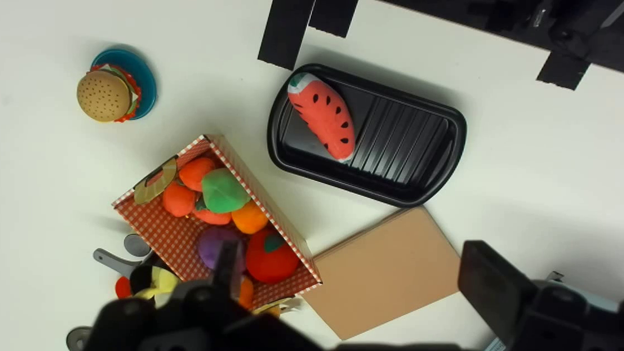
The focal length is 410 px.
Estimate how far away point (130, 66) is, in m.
0.557
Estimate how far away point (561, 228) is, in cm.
59.5
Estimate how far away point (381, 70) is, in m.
0.526
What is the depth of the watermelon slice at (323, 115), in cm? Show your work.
Real size ≈ 5.5 cm
Opposite edges: (308, 127), (343, 100)
Apparent size = √((343 - 308)² + (127 - 100)²) = 44 px
Distance from the camera = focal length × real size / apparent size = 410 × 5.5 / 44 = 51.2 cm
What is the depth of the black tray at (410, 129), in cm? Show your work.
Real size ≈ 15.0 cm
Opposite edges: (347, 189), (382, 85)
Apparent size = √((382 - 347)² + (189 - 85)²) = 110 px
Distance from the camera = focal length × real size / apparent size = 410 × 15.0 / 110 = 55.9 cm
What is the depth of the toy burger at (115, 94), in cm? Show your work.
Real size ≈ 10.2 cm
Opposite edges: (97, 120), (140, 59)
Apparent size = √((140 - 97)² + (120 - 59)²) = 75 px
Distance from the camera = focal length × real size / apparent size = 410 × 10.2 / 75 = 55.8 cm
